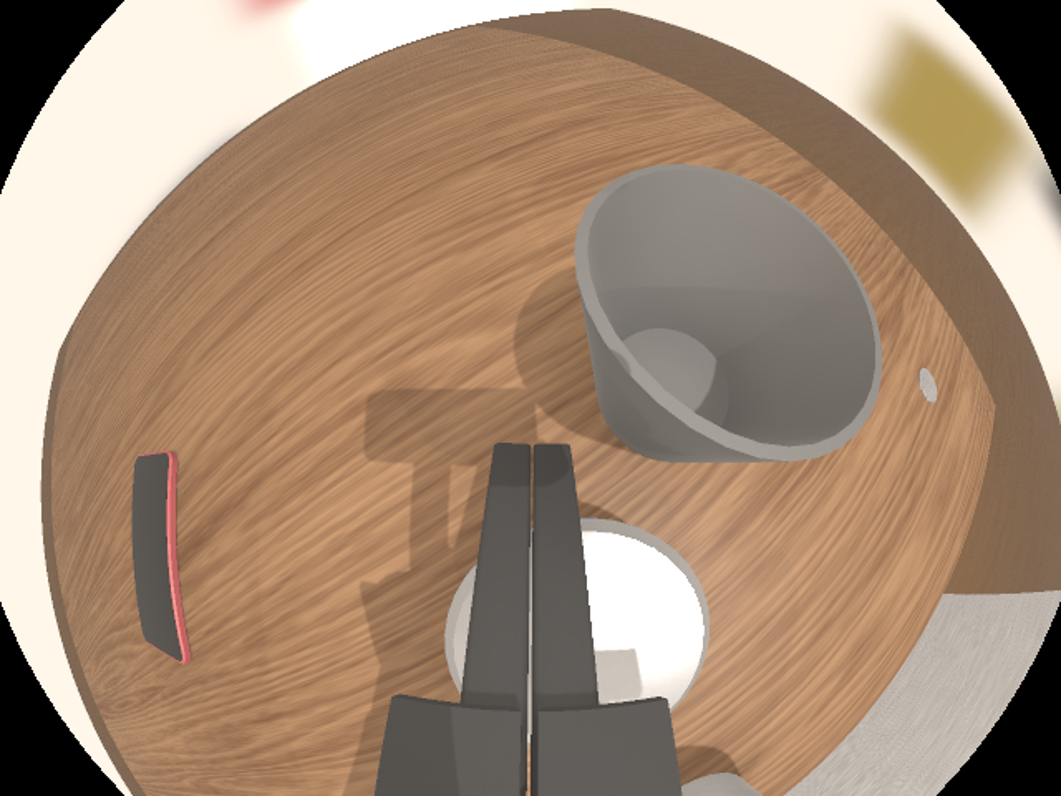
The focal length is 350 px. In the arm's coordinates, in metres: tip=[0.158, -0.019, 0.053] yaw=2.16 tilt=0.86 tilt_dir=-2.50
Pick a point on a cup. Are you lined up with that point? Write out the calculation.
Cup: pixel (721, 320)
Spot straight below the gripper: (535, 469)
Offset right in the picture ≈ 0.080 m
Offset up in the picture ≈ 0.056 m
Picture right, in the arm's axes = (cos(yaw), sin(yaw)) = (cos(2.16), sin(2.16)) = (-0.556, 0.831)
Picture up, in the arm's axes = (-sin(yaw), cos(yaw)) = (-0.831, -0.556)
Move = offset right × picture right + offset up × picture up = 0.080 × (-0.556, 0.831) + 0.056 × (-0.831, -0.556) = (-0.091, 0.035) m
New position = tip + move = (0.158, -0.019) + (-0.091, 0.035) = (0.067, 0.016) m
Distance to move = √((-0.091)² + 0.035²) = 0.097 m
Lined up (within 0.02 m)? 0.097 ≥ 0.02, so no
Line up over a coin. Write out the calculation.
Coin: pixel (927, 385)
Spot straight below the gripper: (535, 469)
Offset right in the picture ≈ 0.275 m
Offset up in the picture ≈ 0.037 m
Picture right, in the arm's axes = (cos(yaw), sin(yaw)) = (cos(2.16), sin(2.16)) = (-0.556, 0.831)
Picture up, in the arm's axes = (-sin(yaw), cos(yaw)) = (-0.831, -0.556)
Move = offset right × picture right + offset up × picture up = 0.275 × (-0.556, 0.831) + 0.037 × (-0.831, -0.556) = (-0.184, 0.208) m
New position = tip + move = (0.158, -0.019) + (-0.184, 0.208) = (-0.026, 0.189) m
Distance to move = √((-0.184)² + 0.208²) = 0.278 m
Lined up to begin with (within 0.02 m)? 0.278 ≥ 0.02, so no
